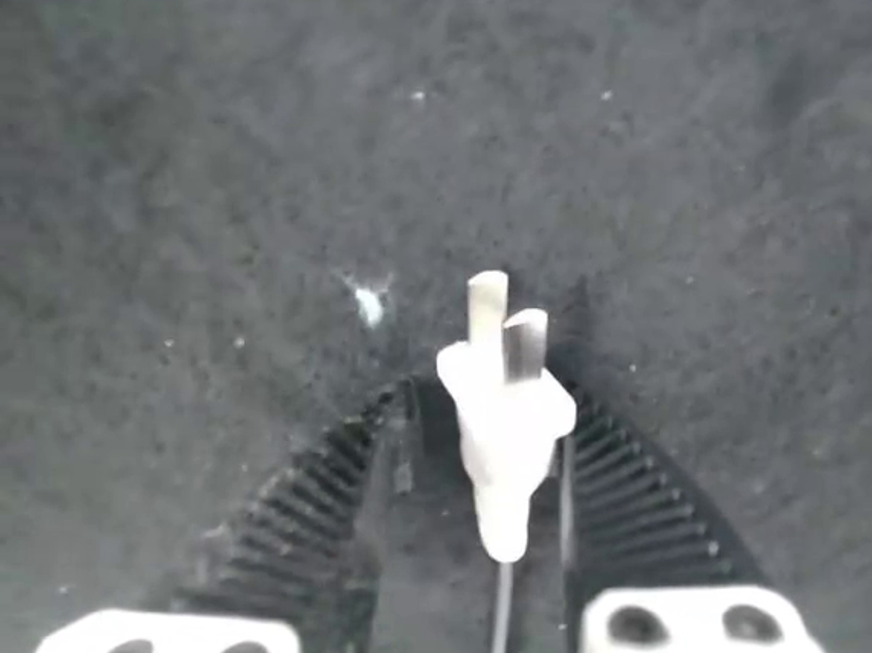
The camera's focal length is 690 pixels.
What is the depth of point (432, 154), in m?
0.097
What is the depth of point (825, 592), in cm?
13.5
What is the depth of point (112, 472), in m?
0.125
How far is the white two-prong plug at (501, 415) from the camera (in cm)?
10.7
